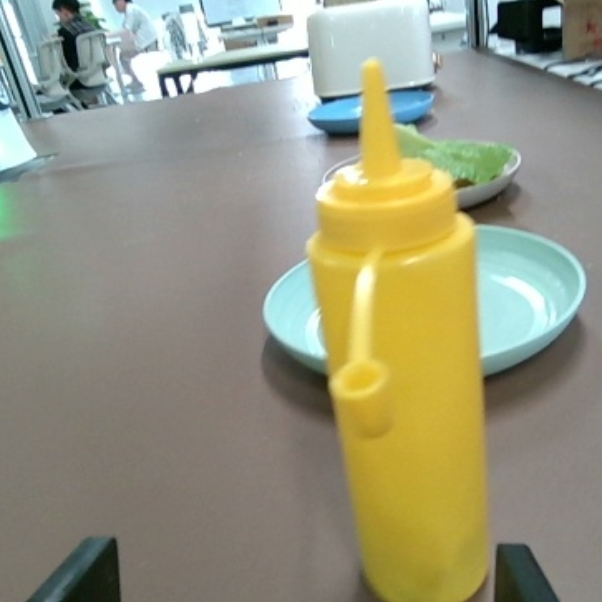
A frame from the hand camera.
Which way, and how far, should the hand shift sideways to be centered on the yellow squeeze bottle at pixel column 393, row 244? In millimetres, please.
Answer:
right: 20 millimetres
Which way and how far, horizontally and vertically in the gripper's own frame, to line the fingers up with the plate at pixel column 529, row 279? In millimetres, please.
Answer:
right: 127 millimetres, up: 58 millimetres
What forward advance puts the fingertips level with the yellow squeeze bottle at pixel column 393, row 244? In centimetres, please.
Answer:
0.5 centimetres
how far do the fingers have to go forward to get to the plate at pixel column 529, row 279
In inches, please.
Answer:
10.4 inches
